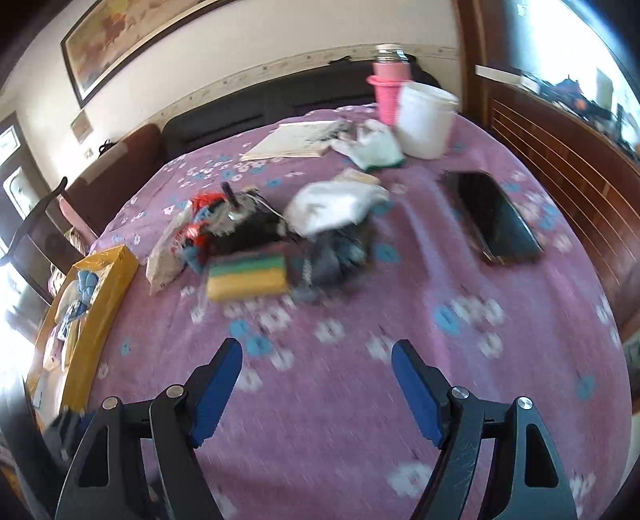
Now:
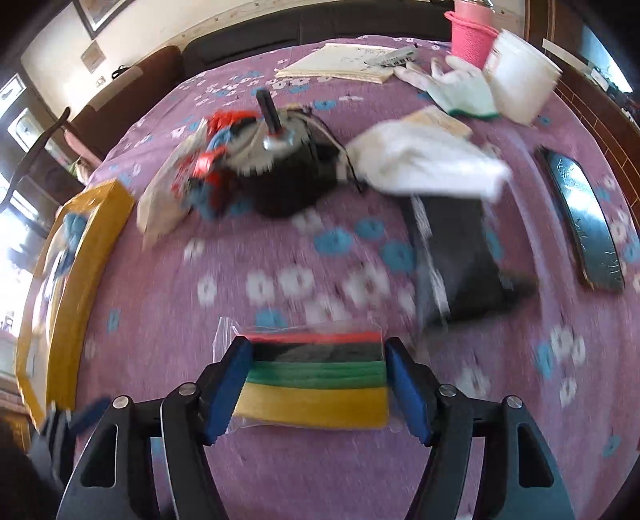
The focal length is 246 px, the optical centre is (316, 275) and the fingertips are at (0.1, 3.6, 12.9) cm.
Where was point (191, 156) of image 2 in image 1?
[182, 228]
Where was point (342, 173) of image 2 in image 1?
[282, 230]
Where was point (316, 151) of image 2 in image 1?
[262, 217]
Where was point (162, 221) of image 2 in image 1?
[164, 274]
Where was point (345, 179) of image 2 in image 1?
[284, 234]
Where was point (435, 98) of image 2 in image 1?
[354, 160]
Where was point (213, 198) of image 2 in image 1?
[200, 255]
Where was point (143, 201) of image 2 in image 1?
[152, 257]
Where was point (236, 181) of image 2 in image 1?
[214, 244]
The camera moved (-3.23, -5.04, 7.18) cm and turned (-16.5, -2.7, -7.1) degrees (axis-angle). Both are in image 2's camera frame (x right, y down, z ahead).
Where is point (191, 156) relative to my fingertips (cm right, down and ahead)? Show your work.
Match in image 1: (182, 228)
Lens distortion: too large to triangulate
Depth ≈ 17.9 cm
Right of the camera ≈ -11.1 cm
Down from the camera ≈ -10.6 cm
From the fingertips = (right, down, depth) − fingertips = (-11.1, -10.6, 17.9) − (0.1, 3.6, 12.9) = (-11.2, -14.2, 5.0) cm
Between the fingers? no
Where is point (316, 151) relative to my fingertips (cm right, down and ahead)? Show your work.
Match in image 1: (262, 217)
Lens distortion: small
Corrected for the turn = (262, 217) rotated by (16.5, 2.7, 7.1) degrees = (281, 129)
Disparity in x = 281 − 316 = -35 px
Pixels from centre = 281 − 316 = -35 px
Depth = (focal length × move right − pixels from centre × move ahead) ÷ disparity = (246 × (-3.23) − (-35) × 7.18) ÷ (-35) = (-794.58 − (-251.3)) ÷ (-35) = -543.28 ÷ (-35) = 15.5 cm
Right of the camera ≈ 0.0 cm
Down from the camera ≈ -8.6 cm
From the fingertips = (right, down, depth) − fingertips = (0.0, -8.6, 15.5) − (0.1, 3.6, 12.9) = (-0.1, -12.2, 2.6) cm
Between the fingers? no
